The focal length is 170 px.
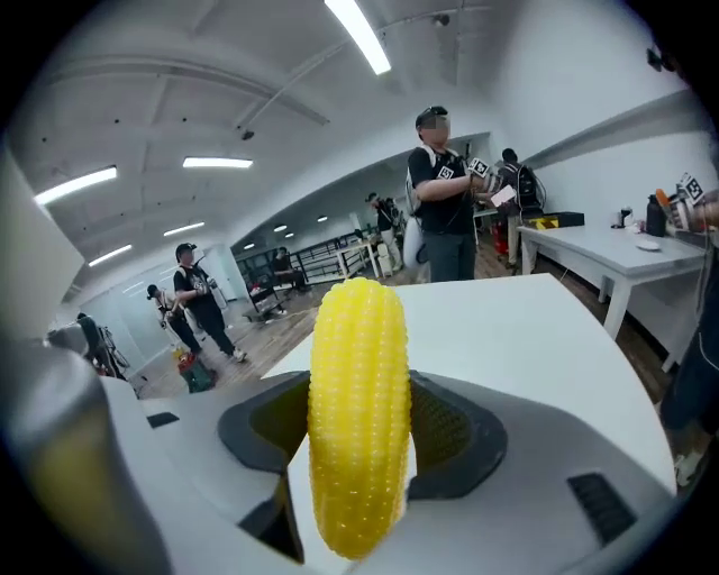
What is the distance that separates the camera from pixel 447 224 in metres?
0.862

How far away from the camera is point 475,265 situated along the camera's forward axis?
2.317 m

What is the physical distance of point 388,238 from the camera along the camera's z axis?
314.1 cm

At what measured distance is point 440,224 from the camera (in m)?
0.877

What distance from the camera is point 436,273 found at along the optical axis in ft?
3.298

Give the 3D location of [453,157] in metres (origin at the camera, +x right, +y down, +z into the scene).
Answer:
(0.529, -0.731, 0.758)

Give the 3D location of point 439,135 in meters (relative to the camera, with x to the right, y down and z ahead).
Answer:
(0.440, -0.836, 0.703)

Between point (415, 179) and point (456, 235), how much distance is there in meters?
0.391

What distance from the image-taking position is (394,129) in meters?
2.205

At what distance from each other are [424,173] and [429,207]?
189 millimetres

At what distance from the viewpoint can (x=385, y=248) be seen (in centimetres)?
305.1

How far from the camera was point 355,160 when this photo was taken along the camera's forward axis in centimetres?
265.3

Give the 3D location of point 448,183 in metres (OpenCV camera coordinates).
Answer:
(0.407, -0.473, 0.660)

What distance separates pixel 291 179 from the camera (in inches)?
125.76

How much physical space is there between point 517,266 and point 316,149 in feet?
12.875
